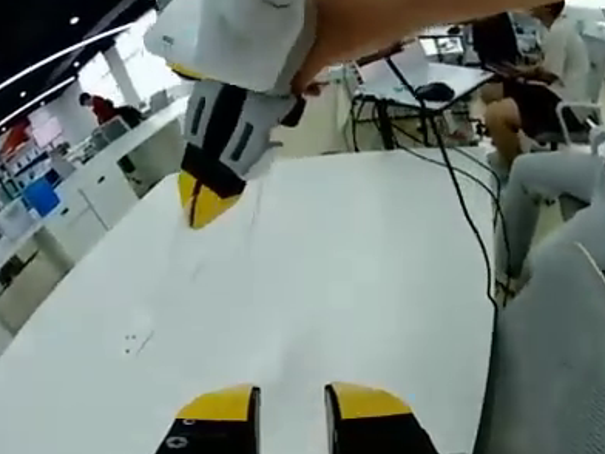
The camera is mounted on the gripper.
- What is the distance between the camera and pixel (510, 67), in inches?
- 61.4 in
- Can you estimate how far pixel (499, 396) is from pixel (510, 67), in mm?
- 2040 mm
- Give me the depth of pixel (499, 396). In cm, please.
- 29.9 cm
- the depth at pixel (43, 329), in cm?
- 69.0 cm
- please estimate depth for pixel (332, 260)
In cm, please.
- 58.0 cm
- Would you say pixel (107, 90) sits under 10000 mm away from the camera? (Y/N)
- Y
